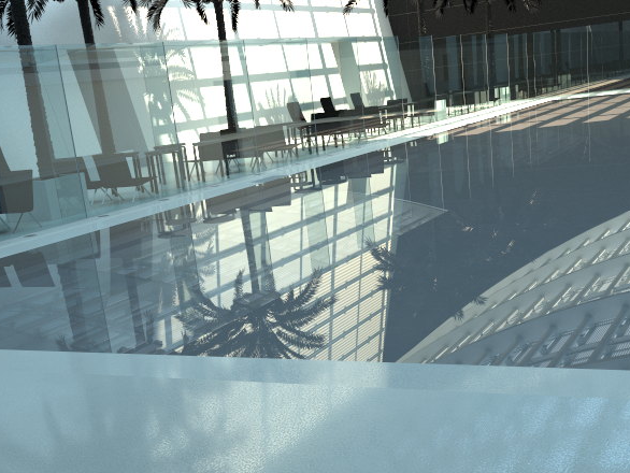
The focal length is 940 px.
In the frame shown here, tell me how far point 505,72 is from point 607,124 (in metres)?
14.6

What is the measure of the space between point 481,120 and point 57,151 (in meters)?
18.4

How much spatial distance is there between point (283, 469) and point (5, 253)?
932 cm

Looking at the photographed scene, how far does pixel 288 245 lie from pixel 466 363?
205 inches

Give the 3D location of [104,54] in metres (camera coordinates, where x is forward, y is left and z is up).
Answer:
(15.83, 3.42, 2.92)

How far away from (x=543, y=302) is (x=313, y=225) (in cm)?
544

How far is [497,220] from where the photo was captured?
1058cm

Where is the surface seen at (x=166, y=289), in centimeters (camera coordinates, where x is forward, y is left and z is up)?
(877, 139, -50)

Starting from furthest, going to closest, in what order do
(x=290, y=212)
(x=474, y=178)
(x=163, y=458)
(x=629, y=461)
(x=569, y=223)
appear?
(x=474, y=178) → (x=290, y=212) → (x=569, y=223) → (x=163, y=458) → (x=629, y=461)

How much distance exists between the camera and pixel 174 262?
1023cm

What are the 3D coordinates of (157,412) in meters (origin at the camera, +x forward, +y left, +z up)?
(5.07, 0.87, -0.96)

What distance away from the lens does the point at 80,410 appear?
17.3 ft

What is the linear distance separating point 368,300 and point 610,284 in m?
1.82

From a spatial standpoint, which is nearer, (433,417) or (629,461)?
(629,461)

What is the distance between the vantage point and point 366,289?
25.6 ft

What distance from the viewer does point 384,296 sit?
750 cm

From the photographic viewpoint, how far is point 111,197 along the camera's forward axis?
15.8 m

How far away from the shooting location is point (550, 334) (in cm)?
589

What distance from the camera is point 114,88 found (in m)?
16.0

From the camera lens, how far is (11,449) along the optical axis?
15.5 feet

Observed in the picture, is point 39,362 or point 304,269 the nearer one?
point 39,362

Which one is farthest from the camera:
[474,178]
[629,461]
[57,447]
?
[474,178]

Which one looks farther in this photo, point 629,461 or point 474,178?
point 474,178
